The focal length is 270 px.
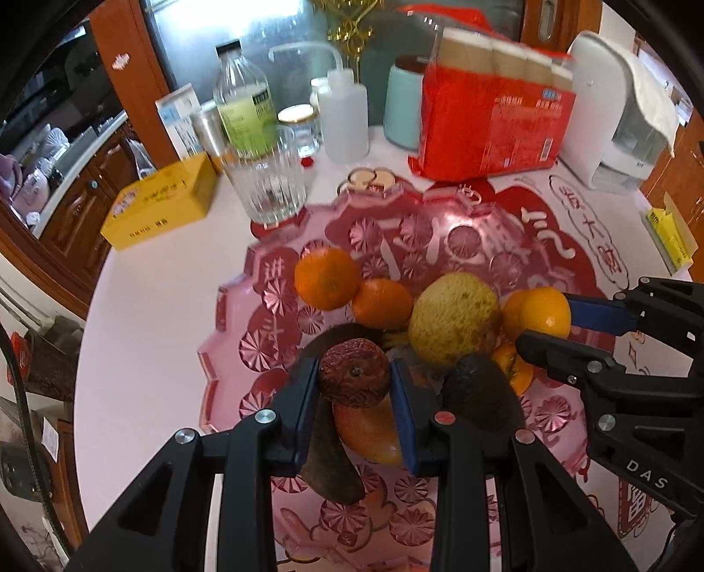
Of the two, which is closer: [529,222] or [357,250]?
[357,250]

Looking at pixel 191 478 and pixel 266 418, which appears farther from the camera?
pixel 266 418

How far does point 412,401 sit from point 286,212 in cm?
25.7

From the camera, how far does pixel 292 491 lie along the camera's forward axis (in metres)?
0.12

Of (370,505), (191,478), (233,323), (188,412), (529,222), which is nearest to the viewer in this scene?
(191,478)

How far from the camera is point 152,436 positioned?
184 mm

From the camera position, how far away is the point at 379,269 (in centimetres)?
22.4

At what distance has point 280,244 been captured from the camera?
194 millimetres

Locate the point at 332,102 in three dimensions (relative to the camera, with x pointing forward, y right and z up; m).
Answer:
(0.262, -0.021, 0.235)

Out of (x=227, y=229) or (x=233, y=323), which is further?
(x=227, y=229)

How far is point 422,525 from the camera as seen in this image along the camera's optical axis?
0.11 meters

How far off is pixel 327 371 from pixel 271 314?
3.88 inches

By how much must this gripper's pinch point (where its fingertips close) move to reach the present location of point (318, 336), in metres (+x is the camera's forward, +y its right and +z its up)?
(0.061, -0.023, 0.008)

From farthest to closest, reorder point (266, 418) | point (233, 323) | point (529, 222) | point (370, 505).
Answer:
point (529, 222) > point (233, 323) > point (370, 505) > point (266, 418)

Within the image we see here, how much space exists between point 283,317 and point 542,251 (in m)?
0.21

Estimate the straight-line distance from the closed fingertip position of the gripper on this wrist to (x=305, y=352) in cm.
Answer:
5.7

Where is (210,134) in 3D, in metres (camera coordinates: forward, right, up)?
(0.293, -0.197, 0.231)

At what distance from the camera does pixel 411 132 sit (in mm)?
313

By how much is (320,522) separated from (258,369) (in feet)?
0.35

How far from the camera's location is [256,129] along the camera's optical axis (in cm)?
28.1

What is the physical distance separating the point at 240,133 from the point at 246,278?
0.23m

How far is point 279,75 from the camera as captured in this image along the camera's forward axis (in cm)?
30.0

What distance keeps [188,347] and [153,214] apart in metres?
0.19

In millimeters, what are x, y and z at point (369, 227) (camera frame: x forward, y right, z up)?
(216, 16, 58)

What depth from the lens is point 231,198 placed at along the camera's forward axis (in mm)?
320

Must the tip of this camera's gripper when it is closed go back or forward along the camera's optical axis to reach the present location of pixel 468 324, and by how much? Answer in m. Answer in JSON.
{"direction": "forward", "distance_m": 0.022}

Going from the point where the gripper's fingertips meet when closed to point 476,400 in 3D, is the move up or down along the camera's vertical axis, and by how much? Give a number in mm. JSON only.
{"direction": "down", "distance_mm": 19}
